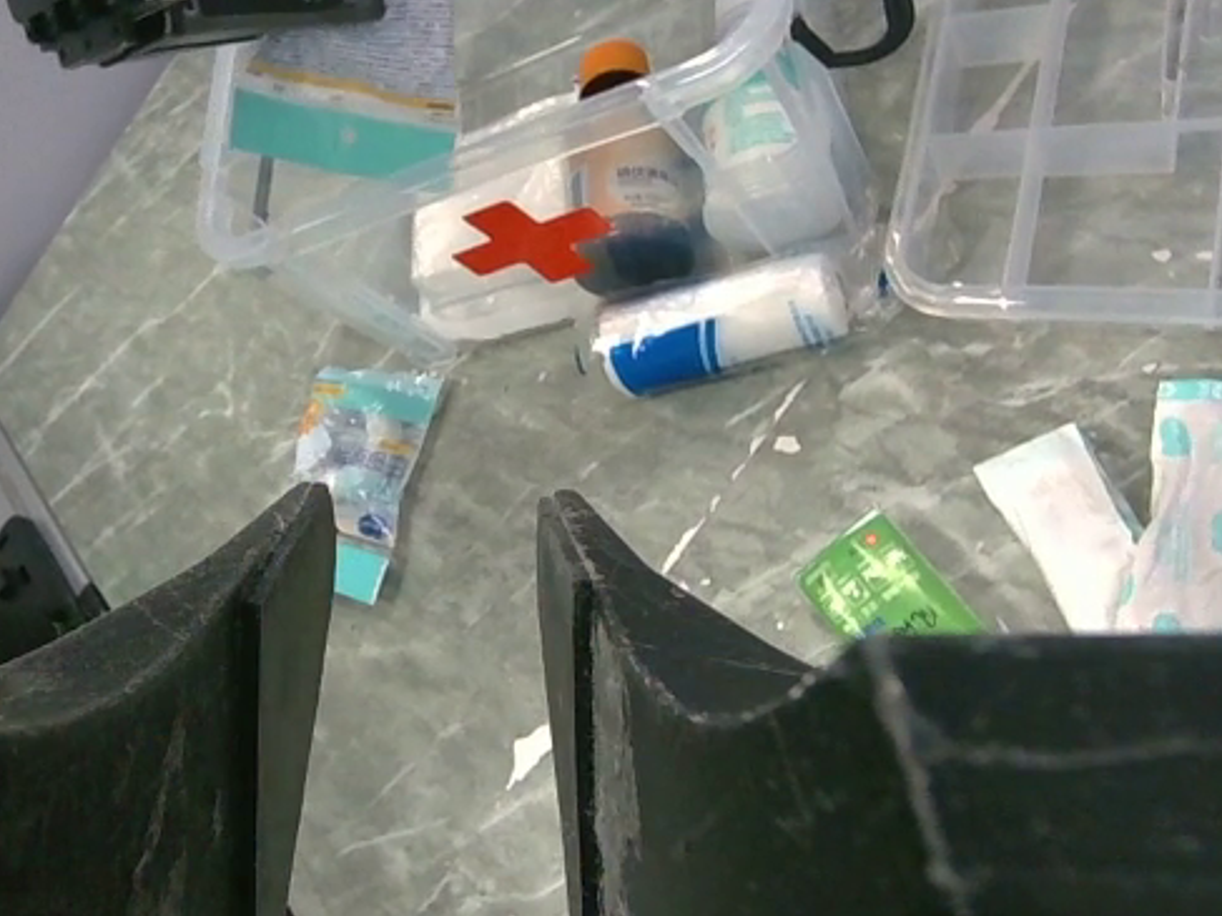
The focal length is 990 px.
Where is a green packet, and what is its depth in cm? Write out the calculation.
Pixel: (869, 580)
Edges: (850, 636), (930, 564)
Size in pixels = sqrt((930 - 850)^2 + (636 - 564)^2) = 108 px
Physical size: about 3.0 cm
Distance from the camera = focal length * physical size / size in pixels = 990 * 3.0 / 108 = 27.5 cm
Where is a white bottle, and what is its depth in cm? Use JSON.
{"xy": [774, 204], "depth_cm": 31.0}
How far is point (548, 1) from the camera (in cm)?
47.5
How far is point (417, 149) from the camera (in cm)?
32.9
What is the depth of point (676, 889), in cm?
6.0
